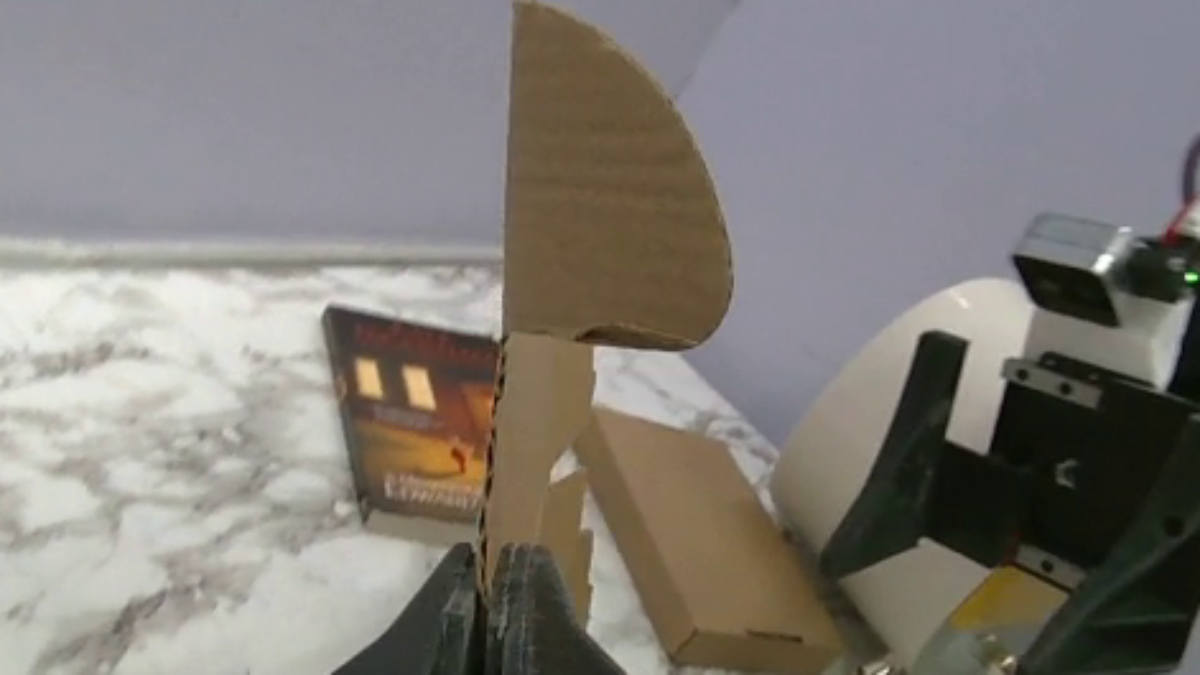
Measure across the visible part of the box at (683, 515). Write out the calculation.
Real size ≈ 20.6 cm
Edges: (628, 415), (768, 670)
Size in the image = √((768 − 628)² + (670 − 415)²) = 291 px
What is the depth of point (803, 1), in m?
0.880
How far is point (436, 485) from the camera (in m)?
0.578
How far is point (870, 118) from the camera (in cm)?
86.4
